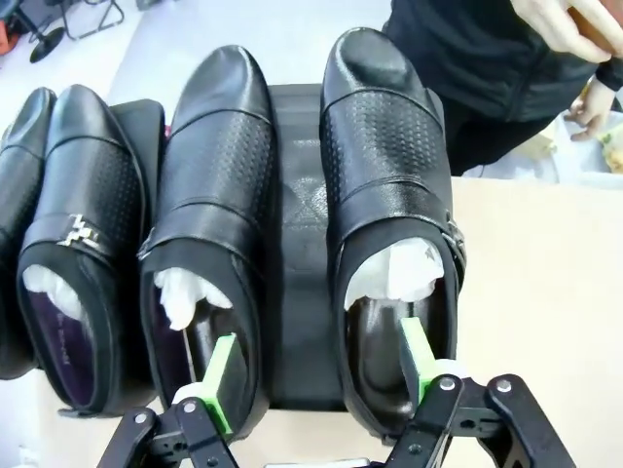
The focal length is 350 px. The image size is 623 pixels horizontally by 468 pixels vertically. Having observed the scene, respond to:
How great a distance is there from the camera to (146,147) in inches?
10.28

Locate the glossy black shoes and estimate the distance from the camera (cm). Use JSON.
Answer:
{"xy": [205, 224], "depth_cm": 17.2}

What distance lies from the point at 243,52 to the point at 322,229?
14.6 centimetres

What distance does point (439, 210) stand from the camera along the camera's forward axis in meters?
0.171

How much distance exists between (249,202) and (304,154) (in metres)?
0.081

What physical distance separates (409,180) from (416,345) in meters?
0.090

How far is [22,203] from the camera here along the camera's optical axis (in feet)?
0.727

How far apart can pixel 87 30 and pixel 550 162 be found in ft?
9.197

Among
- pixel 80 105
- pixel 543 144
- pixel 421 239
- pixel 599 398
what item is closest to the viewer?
pixel 421 239

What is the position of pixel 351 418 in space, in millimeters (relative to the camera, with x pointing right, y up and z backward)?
(36, -169, -304)

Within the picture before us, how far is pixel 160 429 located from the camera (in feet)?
0.295

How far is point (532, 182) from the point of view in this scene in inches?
13.73

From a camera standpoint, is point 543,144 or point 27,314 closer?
point 27,314

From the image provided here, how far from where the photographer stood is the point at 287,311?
258mm

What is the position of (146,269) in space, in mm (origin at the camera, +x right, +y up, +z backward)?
(-86, -16, -167)

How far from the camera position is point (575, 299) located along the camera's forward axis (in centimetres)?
31.2

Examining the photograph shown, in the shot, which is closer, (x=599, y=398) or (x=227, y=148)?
(x=227, y=148)

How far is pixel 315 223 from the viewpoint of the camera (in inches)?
10.06
